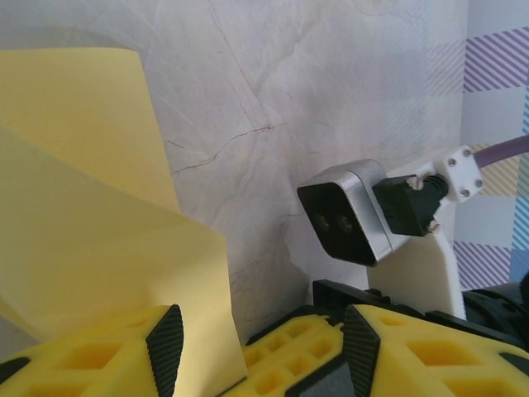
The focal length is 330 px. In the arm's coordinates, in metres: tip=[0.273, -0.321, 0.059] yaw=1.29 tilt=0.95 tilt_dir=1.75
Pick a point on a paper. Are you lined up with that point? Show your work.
Paper: at (100, 246)
Where the gripper would land if lowered straight down: (181, 293)
Gap right in the picture ~ -0.026 m
Gap up in the picture ~ 0.022 m
Picture right, in the arm's axes = (cos(yaw), sin(yaw)) = (cos(1.29), sin(1.29)) = (0.277, 0.961)
Picture up, in the arm's axes = (-sin(yaw), cos(yaw)) = (-0.961, 0.277)
Move = gap right * picture right + gap up * picture up = -0.026 * (0.277, 0.961) + 0.022 * (-0.961, 0.277) = (-0.028, -0.019) m
Goal = tip + move = (0.273, -0.321) + (-0.028, -0.019) = (0.245, -0.340) m
Distance to move = sqrt((-0.028)**2 + (-0.019)**2) = 0.034 m
Lined up (within 0.02 m)? 0.034 >= 0.02, so no
